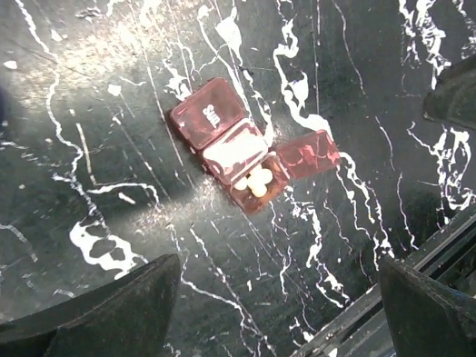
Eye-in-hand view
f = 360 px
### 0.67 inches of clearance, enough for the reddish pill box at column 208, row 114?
no

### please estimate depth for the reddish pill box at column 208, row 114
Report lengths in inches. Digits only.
8.3

